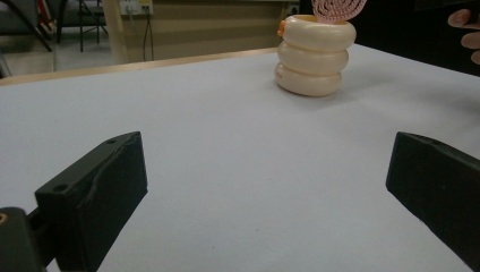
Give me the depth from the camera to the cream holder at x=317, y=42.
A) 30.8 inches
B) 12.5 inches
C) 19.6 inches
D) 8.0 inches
B

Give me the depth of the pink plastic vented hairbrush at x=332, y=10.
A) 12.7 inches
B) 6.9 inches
A

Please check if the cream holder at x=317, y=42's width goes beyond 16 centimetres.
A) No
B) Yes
A

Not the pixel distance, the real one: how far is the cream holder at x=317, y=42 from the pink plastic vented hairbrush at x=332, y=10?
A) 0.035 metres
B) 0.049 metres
B

